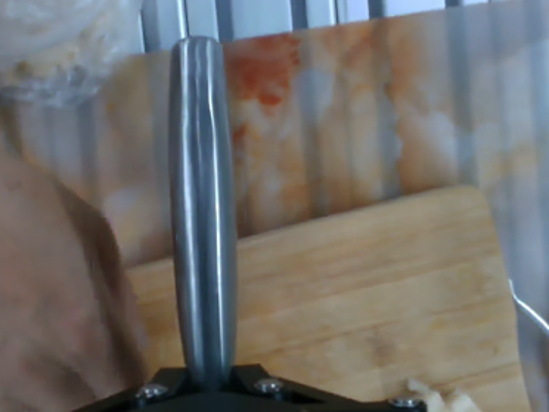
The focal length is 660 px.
**What's the additional depth of the spot at 126,0 compared with the spot at 28,397, in centimetres? Just the number.**
10.4

**For this image, determine the depth of the spot at 444,278. [centimetres] Just the number.**
34.9

**Does the spot at 87,306 lie beyond 30 cm of the camera?**
No.

**What's the camera depth reading for the spot at 127,83, in centimetres? Just the number.**
35.4

**Kindly provide the distance between the spot at 127,83 and the spot at 444,278. [centimetres] Just the number.**
19.5

